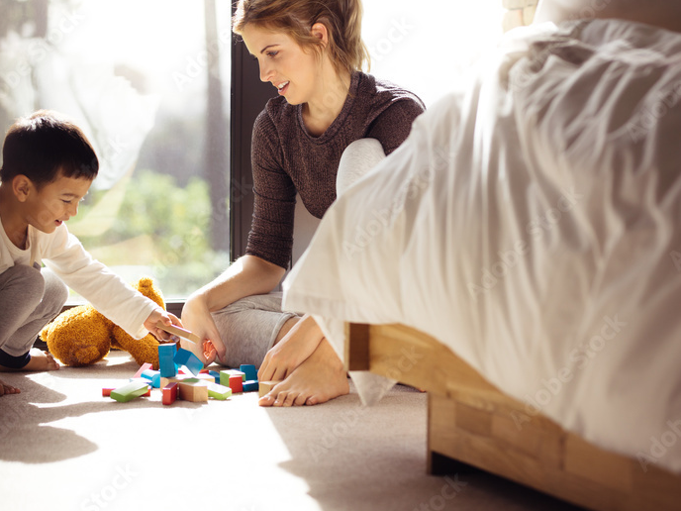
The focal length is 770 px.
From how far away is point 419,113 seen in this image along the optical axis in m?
1.73

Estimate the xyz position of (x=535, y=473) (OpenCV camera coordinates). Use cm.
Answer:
(24, 27, 97)

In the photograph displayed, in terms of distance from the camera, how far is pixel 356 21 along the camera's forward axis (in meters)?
1.83

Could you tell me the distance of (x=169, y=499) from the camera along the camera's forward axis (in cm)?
100

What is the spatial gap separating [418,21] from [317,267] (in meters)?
1.60

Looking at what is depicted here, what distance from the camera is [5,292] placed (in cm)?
160

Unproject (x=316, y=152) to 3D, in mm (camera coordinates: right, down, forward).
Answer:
(-58, -244, 1811)

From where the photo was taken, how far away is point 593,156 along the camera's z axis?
0.74 meters

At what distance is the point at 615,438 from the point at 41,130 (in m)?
1.32

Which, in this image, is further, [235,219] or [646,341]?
[235,219]

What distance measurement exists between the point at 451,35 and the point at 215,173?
0.90 m

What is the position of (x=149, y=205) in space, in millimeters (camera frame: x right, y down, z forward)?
(-567, -149, 2257)

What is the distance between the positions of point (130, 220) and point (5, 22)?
648 mm

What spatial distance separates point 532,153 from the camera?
0.83 meters

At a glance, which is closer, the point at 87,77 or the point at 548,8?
the point at 548,8

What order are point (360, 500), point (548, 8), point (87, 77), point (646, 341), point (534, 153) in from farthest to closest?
point (87, 77)
point (548, 8)
point (360, 500)
point (534, 153)
point (646, 341)

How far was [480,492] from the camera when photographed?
108 cm

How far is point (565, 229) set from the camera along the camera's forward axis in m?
0.75

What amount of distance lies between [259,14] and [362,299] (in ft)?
3.07

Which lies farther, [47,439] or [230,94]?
[230,94]

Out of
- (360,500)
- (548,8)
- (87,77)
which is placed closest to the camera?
(360,500)

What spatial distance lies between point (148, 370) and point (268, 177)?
0.56 metres

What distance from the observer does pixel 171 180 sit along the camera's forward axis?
2.28 metres
